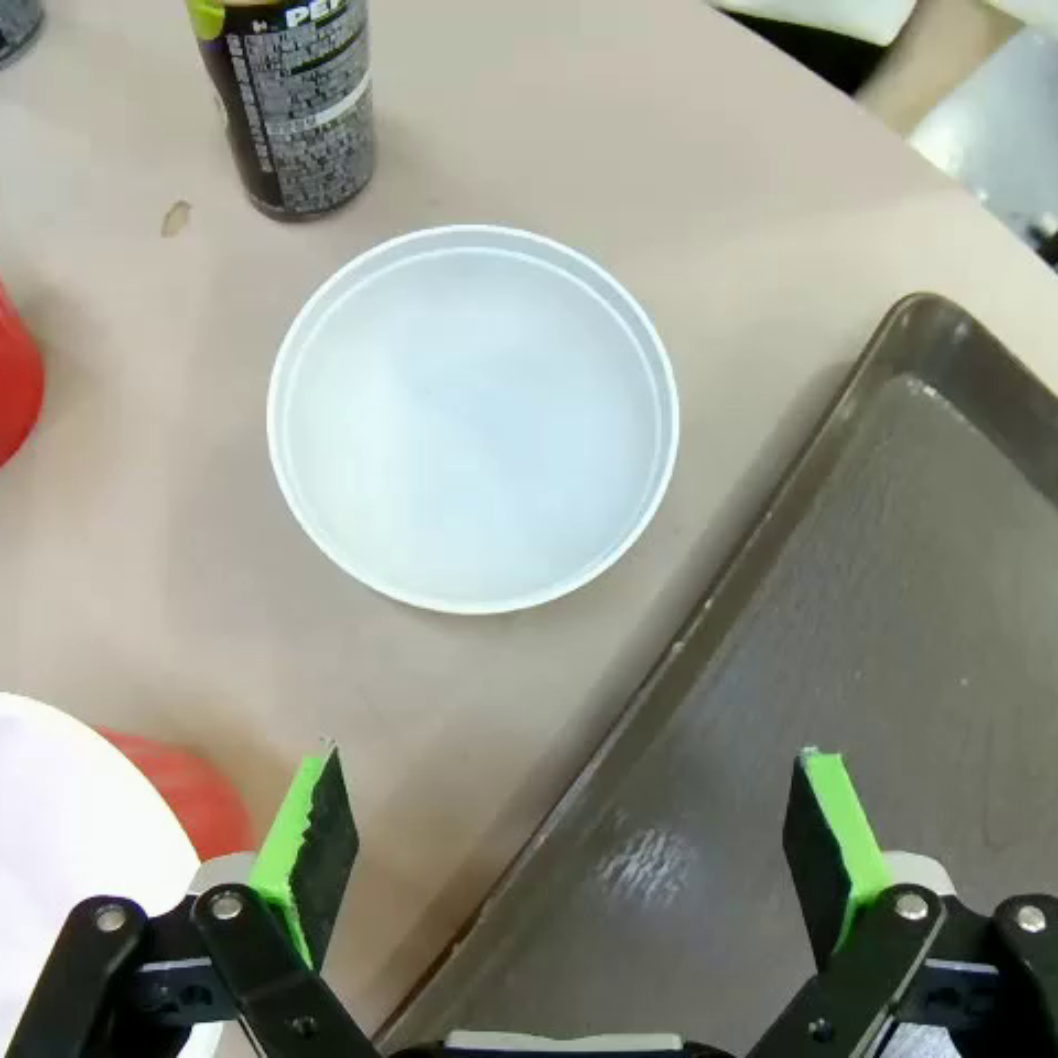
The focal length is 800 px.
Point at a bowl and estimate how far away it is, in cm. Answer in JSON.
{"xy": [474, 422], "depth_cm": 25.9}
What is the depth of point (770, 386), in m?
0.276
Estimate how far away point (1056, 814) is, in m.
0.260
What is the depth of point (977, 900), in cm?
25.1
